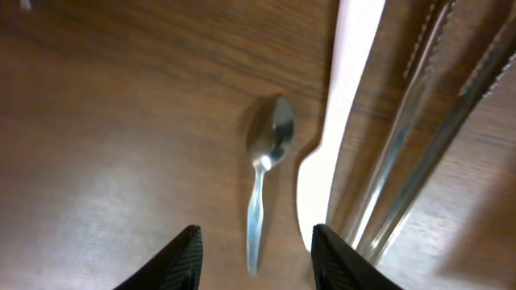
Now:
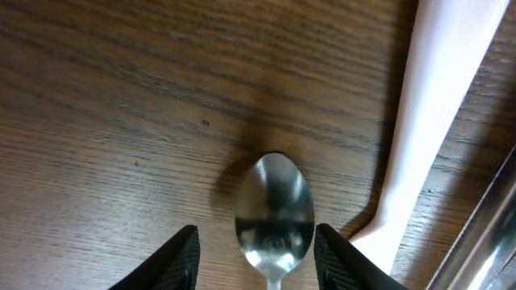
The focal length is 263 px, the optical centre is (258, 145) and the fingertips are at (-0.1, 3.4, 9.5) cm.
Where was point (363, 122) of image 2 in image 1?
[311, 79]
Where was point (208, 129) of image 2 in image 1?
[222, 78]
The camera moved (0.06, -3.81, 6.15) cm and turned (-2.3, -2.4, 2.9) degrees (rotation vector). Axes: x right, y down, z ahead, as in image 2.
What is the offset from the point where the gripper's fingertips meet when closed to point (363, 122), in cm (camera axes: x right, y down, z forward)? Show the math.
Same point in image 1: (311, 79)
Lens distortion: small
Without the rotation = (311, 79) rotated by (2.3, 2.4, -2.9) degrees = (319, 64)
Parallax in y = 64 - 122 = -58 px
Pixels from centre = 64 - 145 = -81 px
Depth = (focal length * move down - pixels from centre * move ahead) / parallax = (263 * (-3.81) - (-81) * 6.15) / (-58) = (-1002.03 - (-498.15)) / (-58) = -503.88 / (-58) = 8.7 cm
Right of the camera = (x - centre x) * depth / focal length = (363 - 258) * 8.7 / 263 = 3.5 cm
Down from the camera = (y - centre y) * depth / focal length = (122 - 145) * 8.7 / 263 = -0.8 cm
Offset = (right, down, depth) - fingertips = (3.5, -0.8, 8.7) - (-0.1, 3.4, 9.5) = (3.6, -4.2, -0.8) cm
Is that point where the fingertips would close? no
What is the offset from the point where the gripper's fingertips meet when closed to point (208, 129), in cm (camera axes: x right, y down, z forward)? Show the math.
Same point in image 1: (222, 78)
Lens distortion: small
Without the rotation = (222, 78) rotated by (2.3, 2.4, -2.9) degrees = (229, 69)
Parallax in y = 69 - 129 = -60 px
Pixels from centre = 69 - 145 = -76 px
Depth = (focal length * move down - pixels from centre * move ahead) / parallax = (263 * (-3.81) - (-76) * 6.15) / (-60) = (-1002.03 - (-467.4)) / (-60) = -534.63 / (-60) = 8.9 cm
Right of the camera = (x - centre x) * depth / focal length = (208 - 258) * 8.9 / 263 = -1.7 cm
Down from the camera = (y - centre y) * depth / focal length = (129 - 145) * 8.9 / 263 = -0.5 cm
Offset = (right, down, depth) - fingertips = (-1.7, -0.5, 8.9) - (-0.1, 3.4, 9.5) = (-1.6, -3.9, -0.6) cm
Is that point where the fingertips would close? no
